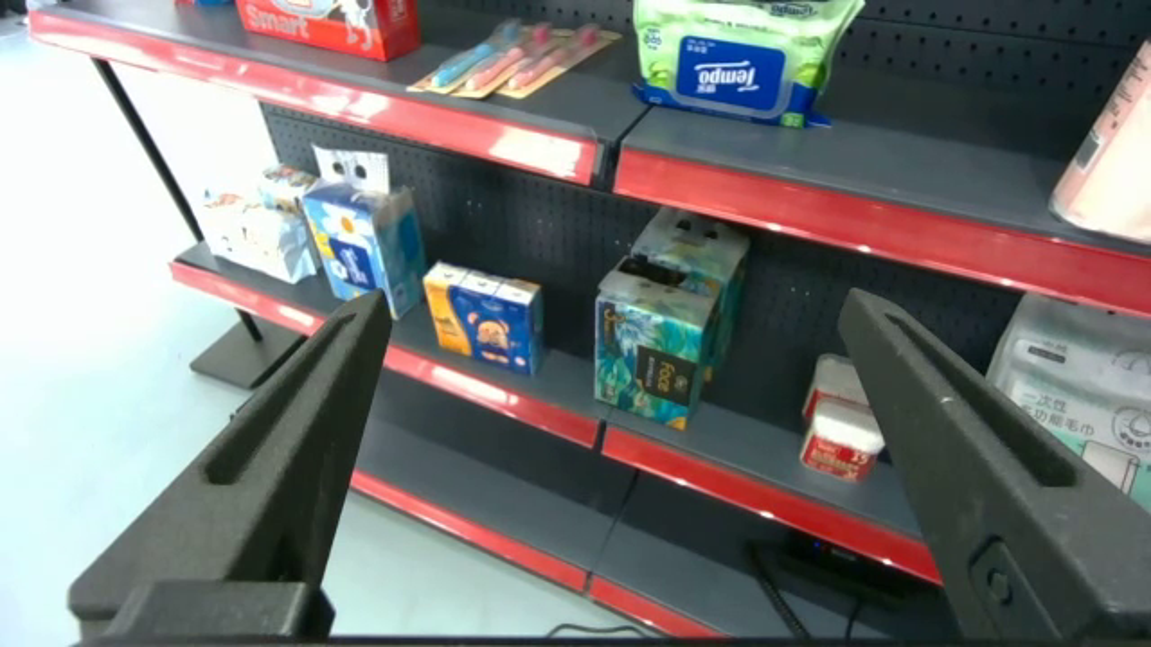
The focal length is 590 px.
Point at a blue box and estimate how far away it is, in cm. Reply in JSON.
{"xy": [360, 243], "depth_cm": 84.5}
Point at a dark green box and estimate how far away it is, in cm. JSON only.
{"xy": [666, 333], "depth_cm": 68.3}
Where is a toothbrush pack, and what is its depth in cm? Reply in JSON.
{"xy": [513, 58], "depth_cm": 63.7}
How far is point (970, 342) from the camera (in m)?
0.766
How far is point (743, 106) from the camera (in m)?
0.546
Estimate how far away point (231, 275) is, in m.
1.008
